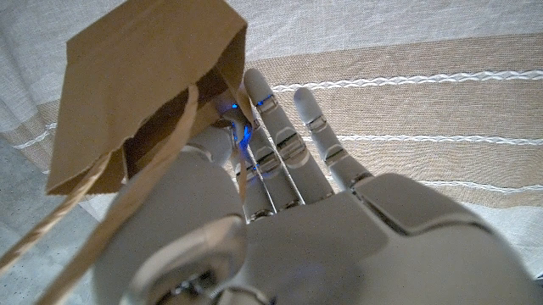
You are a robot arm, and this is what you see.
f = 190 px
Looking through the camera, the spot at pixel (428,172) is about 0.413 metres away.
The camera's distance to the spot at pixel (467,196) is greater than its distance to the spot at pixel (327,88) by 0.066 metres.
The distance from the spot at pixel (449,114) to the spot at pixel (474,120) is 0.044 metres.
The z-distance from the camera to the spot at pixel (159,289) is 0.043 metres.
